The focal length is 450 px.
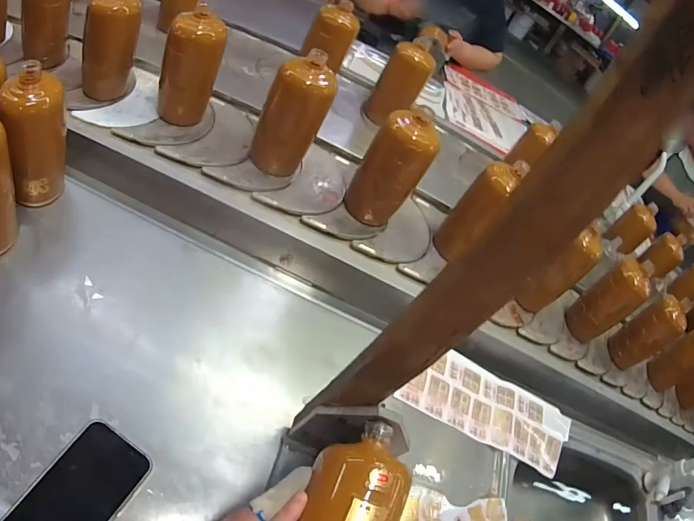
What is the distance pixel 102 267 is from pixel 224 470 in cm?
26.7

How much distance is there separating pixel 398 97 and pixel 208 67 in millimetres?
345

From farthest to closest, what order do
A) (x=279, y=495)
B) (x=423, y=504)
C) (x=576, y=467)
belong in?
(x=576, y=467)
(x=423, y=504)
(x=279, y=495)

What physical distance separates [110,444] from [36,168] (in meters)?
0.32

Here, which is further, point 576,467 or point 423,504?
point 576,467

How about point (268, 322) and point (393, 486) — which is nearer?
point (393, 486)

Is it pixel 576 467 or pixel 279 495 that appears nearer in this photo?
pixel 279 495

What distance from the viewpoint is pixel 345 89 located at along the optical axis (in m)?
0.85

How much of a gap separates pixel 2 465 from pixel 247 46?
0.84m

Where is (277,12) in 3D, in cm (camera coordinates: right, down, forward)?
(-16.4, -66.1, 105.7)

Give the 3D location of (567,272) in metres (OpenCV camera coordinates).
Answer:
(0.375, 0.019, 0.697)

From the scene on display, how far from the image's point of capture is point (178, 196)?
1.799ft

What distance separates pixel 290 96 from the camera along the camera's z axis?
1.817 feet

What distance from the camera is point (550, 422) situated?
61.6cm

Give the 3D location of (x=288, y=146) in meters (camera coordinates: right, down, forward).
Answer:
(-0.079, -0.158, 0.607)

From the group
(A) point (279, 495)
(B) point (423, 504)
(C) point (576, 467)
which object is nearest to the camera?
(A) point (279, 495)

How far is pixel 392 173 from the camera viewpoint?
59.1 centimetres

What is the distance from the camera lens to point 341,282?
63.2 cm

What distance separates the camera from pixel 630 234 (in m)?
0.86

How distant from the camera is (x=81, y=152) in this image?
1.902 feet

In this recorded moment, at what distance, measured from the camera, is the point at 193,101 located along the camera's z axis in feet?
1.96

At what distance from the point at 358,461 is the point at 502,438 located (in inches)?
12.70

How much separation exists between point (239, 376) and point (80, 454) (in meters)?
0.19
